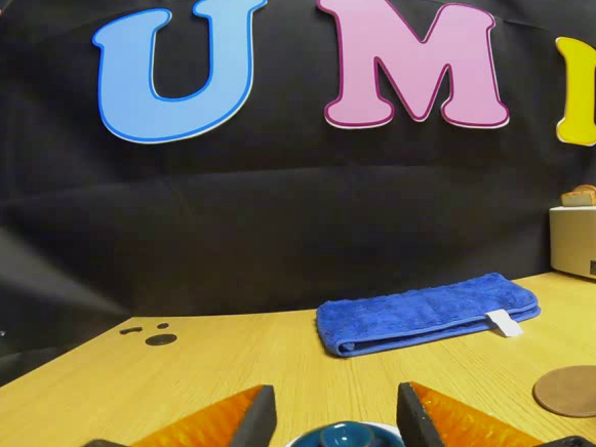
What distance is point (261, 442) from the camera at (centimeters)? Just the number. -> 10.1
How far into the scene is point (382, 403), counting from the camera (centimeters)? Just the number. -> 24.7
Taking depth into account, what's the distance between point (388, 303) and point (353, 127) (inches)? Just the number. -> 13.7
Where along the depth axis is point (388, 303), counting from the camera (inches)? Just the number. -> 19.6
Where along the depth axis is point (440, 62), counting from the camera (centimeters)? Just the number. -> 53.2
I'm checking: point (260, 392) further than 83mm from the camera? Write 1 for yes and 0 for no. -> 1
